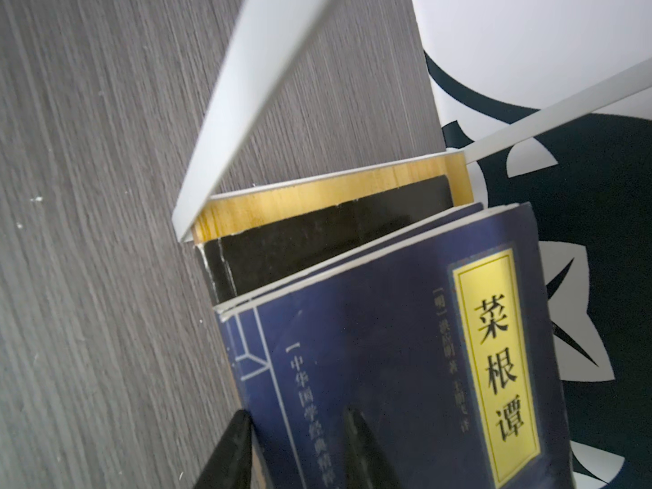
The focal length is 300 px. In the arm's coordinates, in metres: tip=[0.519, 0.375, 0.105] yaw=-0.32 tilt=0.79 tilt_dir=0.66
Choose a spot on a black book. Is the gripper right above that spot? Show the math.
Black book: at (334, 237)
Going straight down, the gripper lands at: (299, 423)
Error right in the image ≈ 0.030 m
Error up in the image ≈ 0.062 m
Image right, in the arm's axes = (cos(yaw), sin(yaw)) = (cos(-0.32), sin(-0.32)) = (0.949, -0.315)
Image up, in the arm's axes = (-sin(yaw), cos(yaw)) = (0.315, 0.949)
Move = error right * image right + error up * image up = 0.030 * (0.949, -0.315) + 0.062 * (0.315, 0.949) = (0.048, 0.049) m
Target = tip + move = (0.519, 0.375) + (0.048, 0.049) = (0.567, 0.424) m
Length of the move = sqrt(0.048^2 + 0.049^2) = 0.069 m
Lined up (within 0.02 m)? 0.069 >= 0.02, so no
